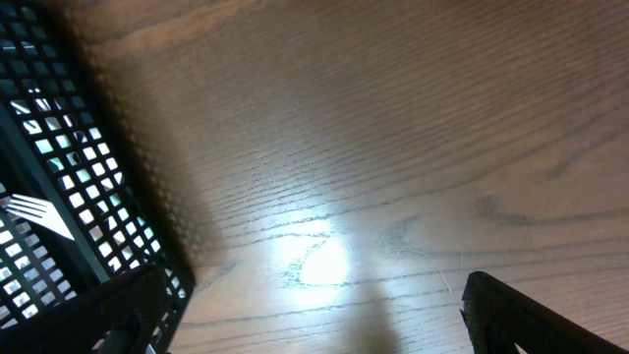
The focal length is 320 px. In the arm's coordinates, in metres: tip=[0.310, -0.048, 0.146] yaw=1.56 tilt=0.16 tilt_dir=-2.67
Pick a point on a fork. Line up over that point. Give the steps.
Fork: pixel (33, 209)
Where the gripper would land: (327, 161)
Gap right in the picture ≈ -0.242 m
Gap up in the picture ≈ -0.043 m
Picture right, in the arm's axes = (cos(yaw), sin(yaw)) = (cos(1.56), sin(1.56)) = (0.011, 1.000)
Picture up, in the arm's axes = (-sin(yaw), cos(yaw)) = (-1.000, 0.011)
Move = gap right * picture right + gap up * picture up = -0.242 * (0.011, 1.000) + (-0.043) * (-1.000, 0.011) = (0.040, -0.242) m
Goal = tip + move = (0.310, -0.048) + (0.040, -0.242) = (0.350, -0.290) m
Distance to move = sqrt(0.040^2 + (-0.242)^2) = 0.245 m
Already lined up (within 0.02 m)? 0.245 >= 0.02, so no
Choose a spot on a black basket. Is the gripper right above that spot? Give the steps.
Black basket: pixel (66, 166)
Where the gripper would land: (327, 161)
Gap right in the picture ≈ -0.162 m
Gap up in the picture ≈ 0.008 m
Picture right, in the arm's axes = (cos(yaw), sin(yaw)) = (cos(1.56), sin(1.56)) = (0.011, 1.000)
Picture up, in the arm's axes = (-sin(yaw), cos(yaw)) = (-1.000, 0.011)
Move = gap right * picture right + gap up * picture up = -0.162 * (0.011, 1.000) + 0.008 * (-1.000, 0.011) = (-0.010, -0.162) m
Goal = tip + move = (0.310, -0.048) + (-0.010, -0.162) = (0.300, -0.210) m
Distance to move = sqrt((-0.010)^2 + (-0.162)^2) = 0.162 m
Lined up (within 0.02 m)? 0.162 >= 0.02, so no
